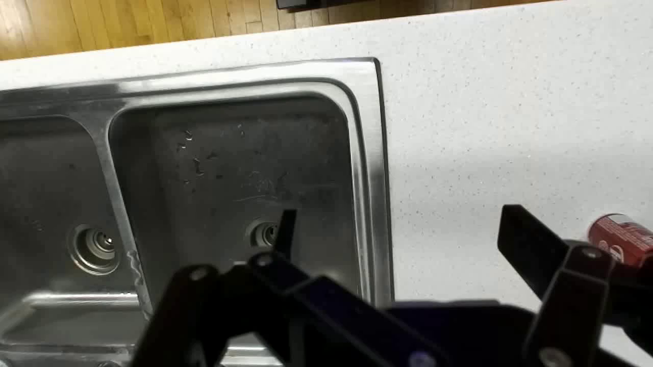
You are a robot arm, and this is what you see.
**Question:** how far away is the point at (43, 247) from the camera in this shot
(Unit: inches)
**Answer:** The camera is 31.4in from the point at (43, 247).

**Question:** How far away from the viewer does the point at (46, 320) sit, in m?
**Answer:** 0.797m.

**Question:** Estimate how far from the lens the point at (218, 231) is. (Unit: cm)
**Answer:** 72.4cm, roughly.

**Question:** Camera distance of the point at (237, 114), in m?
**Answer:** It's roughly 0.644m from the lens.

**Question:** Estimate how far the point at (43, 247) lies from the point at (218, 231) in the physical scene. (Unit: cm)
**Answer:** ~40.7cm

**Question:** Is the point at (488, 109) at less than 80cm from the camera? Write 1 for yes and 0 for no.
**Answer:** 1

